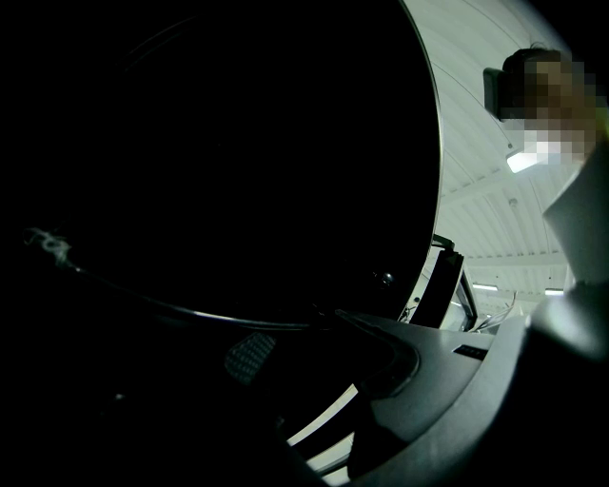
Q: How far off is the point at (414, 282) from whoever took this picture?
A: 18.8 centimeters
